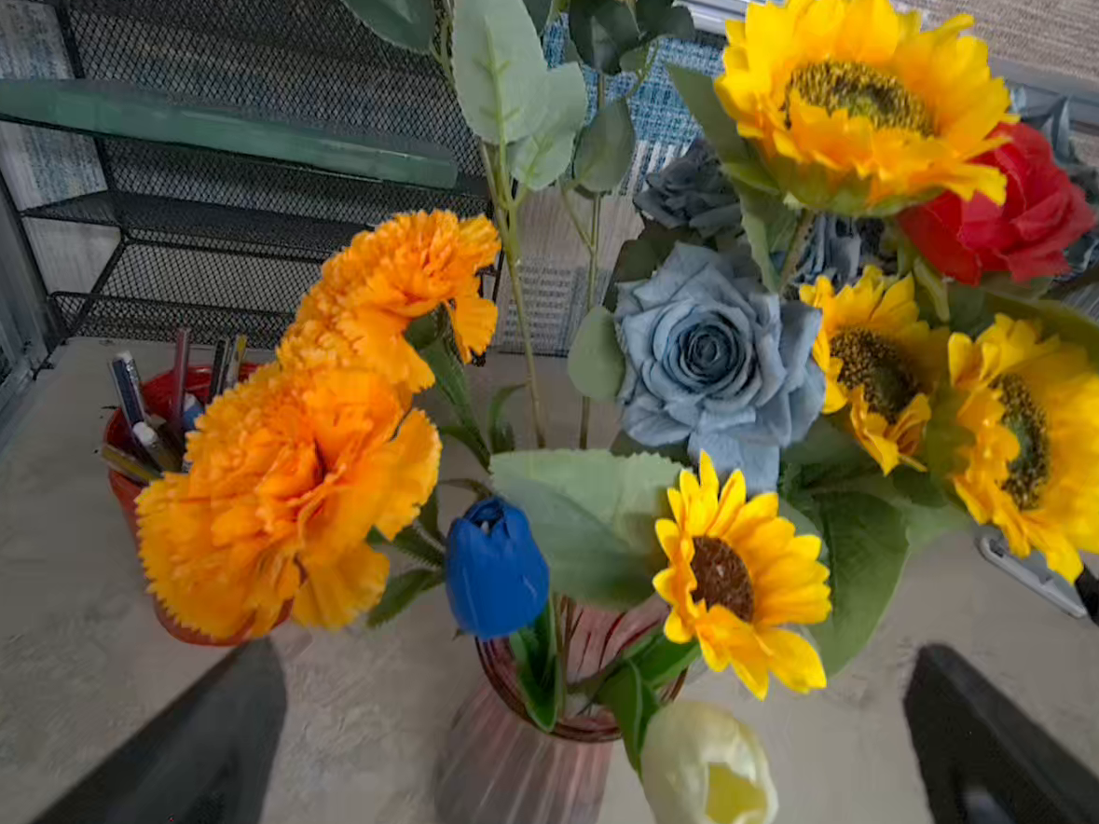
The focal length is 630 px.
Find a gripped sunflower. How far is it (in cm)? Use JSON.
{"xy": [1012, 470], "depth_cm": 23.3}
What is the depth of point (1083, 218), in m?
0.237
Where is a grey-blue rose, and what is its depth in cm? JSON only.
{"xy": [721, 389], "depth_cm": 24.2}
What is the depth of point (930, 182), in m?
0.174
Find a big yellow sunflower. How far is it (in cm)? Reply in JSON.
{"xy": [858, 132], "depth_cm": 17.0}
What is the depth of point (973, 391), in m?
0.222
